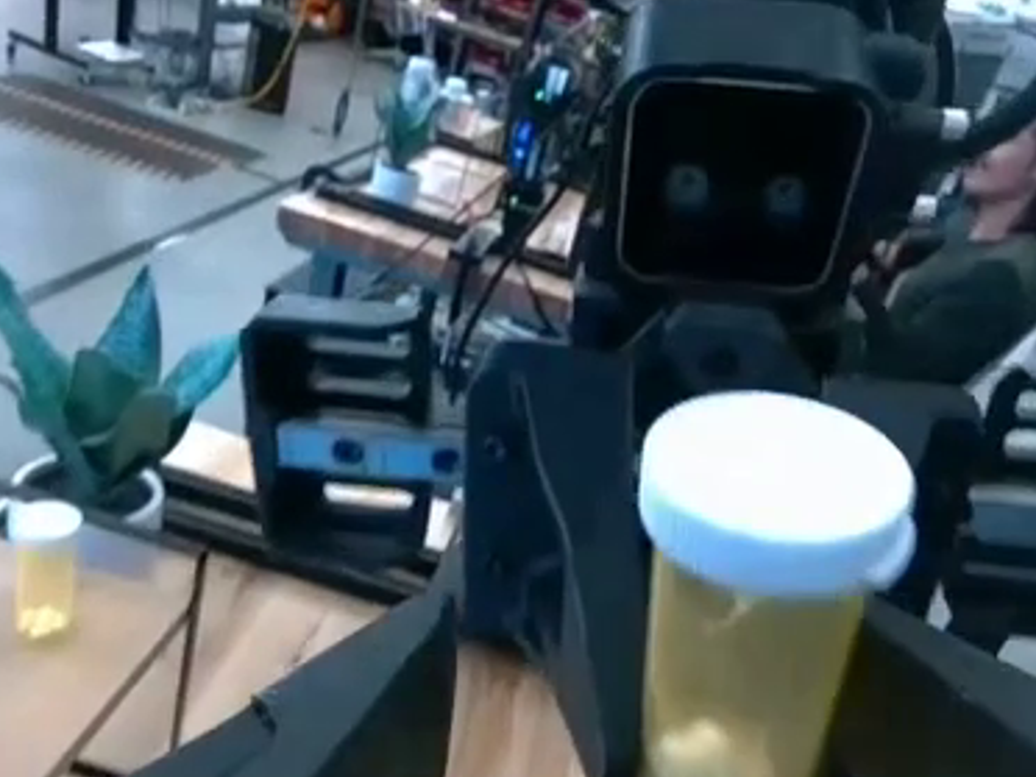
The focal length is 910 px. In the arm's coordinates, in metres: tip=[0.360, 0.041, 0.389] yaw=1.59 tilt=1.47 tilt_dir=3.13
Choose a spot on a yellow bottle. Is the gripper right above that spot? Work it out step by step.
Yellow bottle: at (775, 499)
Spot straight below the gripper: (662, 638)
Gap right in the picture ≈ 0.002 m
Gap up in the picture ≈ -0.011 m, ignoring height (the point only appears above the landing spot because of the viewpoint)
Picture right, in the arm's axes = (cos(yaw), sin(yaw)) = (cos(1.59), sin(1.59)) = (-0.019, 1.000)
Picture up, in the arm's axes = (-sin(yaw), cos(yaw)) = (-1.000, -0.019)
Move = gap right × picture right + gap up × picture up = 0.002 × (-0.019, 1.000) + (-0.011) × (-1.000, -0.019) = (0.011, 0.002) m
Target = tip + move = (0.360, 0.041) + (0.011, 0.002) = (0.371, 0.043) m
Distance to move = √(0.011² + 0.002²) = 0.011 m
Lined up (within 0.02 m)? 0.011 < 0.02, so yes
